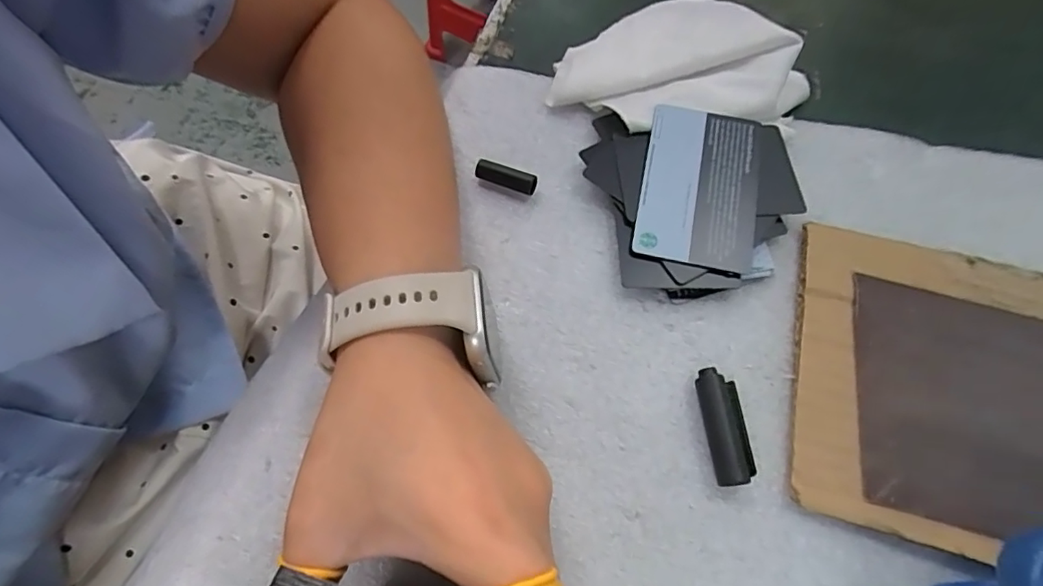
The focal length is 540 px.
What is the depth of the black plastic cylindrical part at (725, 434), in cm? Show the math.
Edges: (711, 366), (739, 485)
Actual size ≈ 4.9 cm
Size in pixels = sqrt((739 - 711)^2 + (485 - 366)^2) = 122 px
Distance from the camera = focal length * actual size / size in pixels = 540 * 4.9 / 122 = 21.7 cm
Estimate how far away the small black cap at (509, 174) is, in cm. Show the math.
Edges: (475, 167), (536, 187)
Actual size ≈ 3.2 cm
Size in pixels = sqrt((536 - 475)^2 + (187 - 167)^2) = 64 px
Distance from the camera = focal length * actual size / size in pixels = 540 * 3.2 / 64 = 27.0 cm
